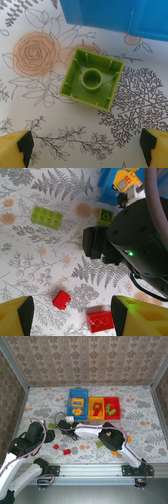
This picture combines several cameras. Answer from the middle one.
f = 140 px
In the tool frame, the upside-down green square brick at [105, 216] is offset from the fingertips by 8 cm right, 1 cm up and 26 cm forward.
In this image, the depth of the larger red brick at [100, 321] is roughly 26 cm.
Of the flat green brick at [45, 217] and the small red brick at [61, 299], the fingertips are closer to the small red brick.
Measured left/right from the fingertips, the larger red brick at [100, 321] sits 6 cm right.
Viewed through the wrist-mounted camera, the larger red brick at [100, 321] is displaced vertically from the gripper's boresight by 17 cm down.
